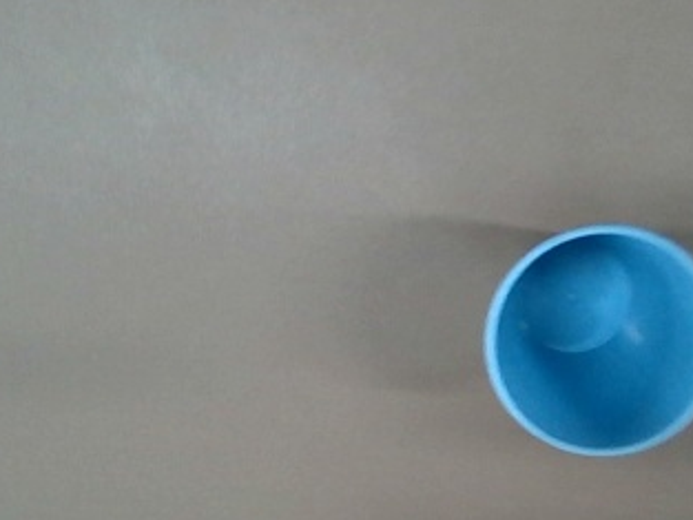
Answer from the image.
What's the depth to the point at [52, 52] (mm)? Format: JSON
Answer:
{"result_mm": 418}
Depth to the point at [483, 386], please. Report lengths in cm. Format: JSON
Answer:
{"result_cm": 40.8}
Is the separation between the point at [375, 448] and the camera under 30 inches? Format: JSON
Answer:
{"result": true}
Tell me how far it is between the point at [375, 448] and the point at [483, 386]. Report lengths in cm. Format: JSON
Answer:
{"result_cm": 6.2}
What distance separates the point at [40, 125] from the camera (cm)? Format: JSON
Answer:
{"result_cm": 42.3}
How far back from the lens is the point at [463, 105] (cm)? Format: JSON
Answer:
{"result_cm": 39.3}
